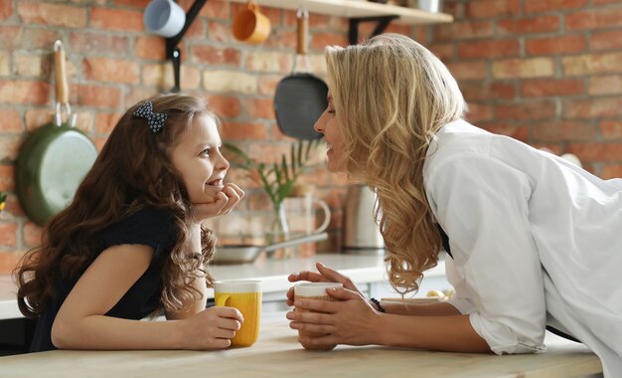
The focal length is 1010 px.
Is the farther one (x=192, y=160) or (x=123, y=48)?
(x=123, y=48)

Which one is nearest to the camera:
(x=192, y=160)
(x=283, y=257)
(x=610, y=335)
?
(x=610, y=335)

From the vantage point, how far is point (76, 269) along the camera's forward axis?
177cm

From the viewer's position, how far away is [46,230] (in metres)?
1.88

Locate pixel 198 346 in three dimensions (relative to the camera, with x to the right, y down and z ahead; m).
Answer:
(-0.17, 0.24, 1.55)

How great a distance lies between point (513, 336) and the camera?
4.89 ft

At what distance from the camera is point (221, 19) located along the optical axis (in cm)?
346

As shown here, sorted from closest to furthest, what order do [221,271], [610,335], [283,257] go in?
[610,335], [221,271], [283,257]

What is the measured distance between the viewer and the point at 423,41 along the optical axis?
165 inches

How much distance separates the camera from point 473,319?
1526 millimetres

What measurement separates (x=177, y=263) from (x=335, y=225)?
2.12 meters

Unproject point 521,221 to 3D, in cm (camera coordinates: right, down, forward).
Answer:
(31, 5, 149)

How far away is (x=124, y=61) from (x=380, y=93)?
1728mm

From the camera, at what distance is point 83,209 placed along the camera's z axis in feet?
6.06

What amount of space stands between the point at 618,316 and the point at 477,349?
0.21 meters

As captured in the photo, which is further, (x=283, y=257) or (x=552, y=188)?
(x=283, y=257)

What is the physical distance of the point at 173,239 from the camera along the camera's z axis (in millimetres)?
1753

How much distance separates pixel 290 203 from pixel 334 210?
0.34 m

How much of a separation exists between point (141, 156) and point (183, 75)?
1.52 metres

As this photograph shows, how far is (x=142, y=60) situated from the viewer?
127 inches

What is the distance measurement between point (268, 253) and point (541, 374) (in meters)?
2.18

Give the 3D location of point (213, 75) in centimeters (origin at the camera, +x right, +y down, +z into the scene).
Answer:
(-33, -39, 344)
